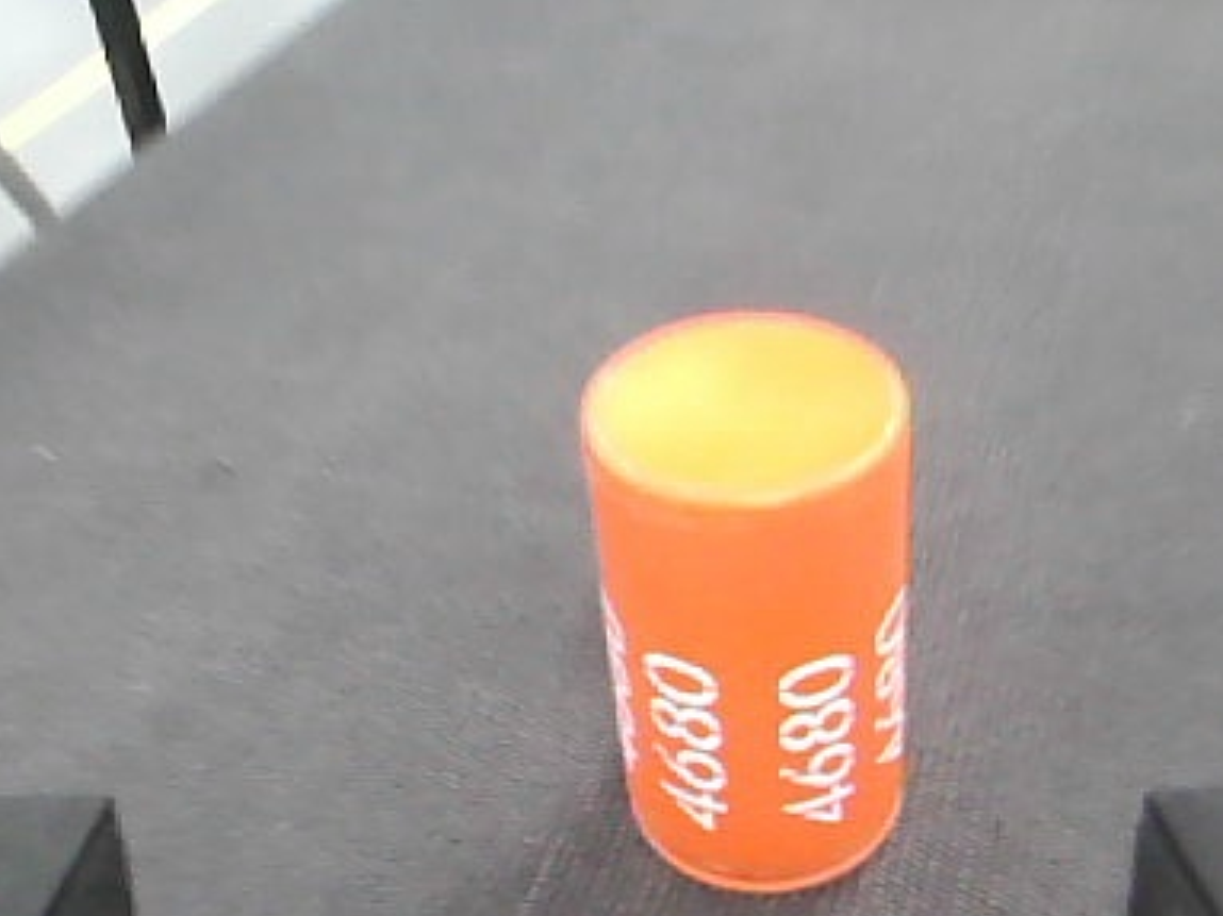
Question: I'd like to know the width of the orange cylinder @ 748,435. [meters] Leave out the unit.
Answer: 0.040

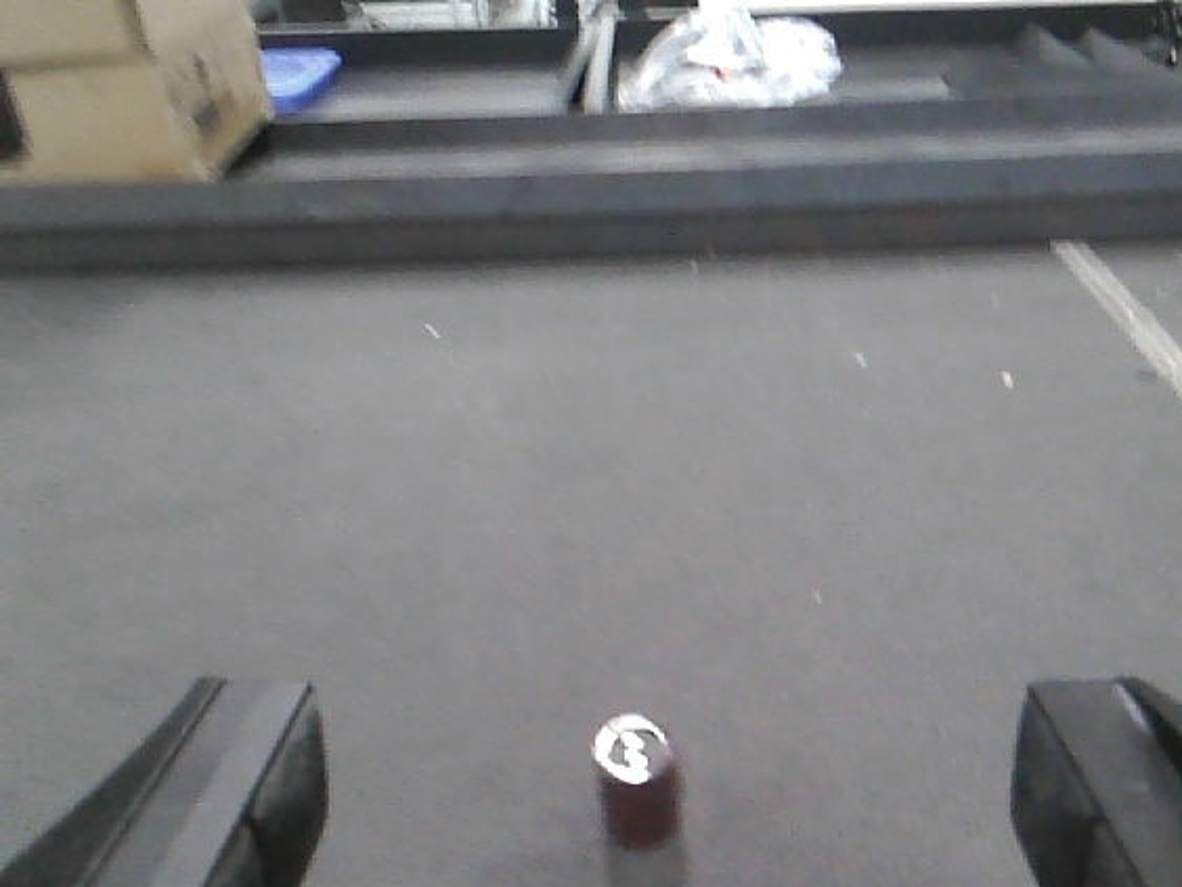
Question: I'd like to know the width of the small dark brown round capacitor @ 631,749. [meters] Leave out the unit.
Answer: 0.029

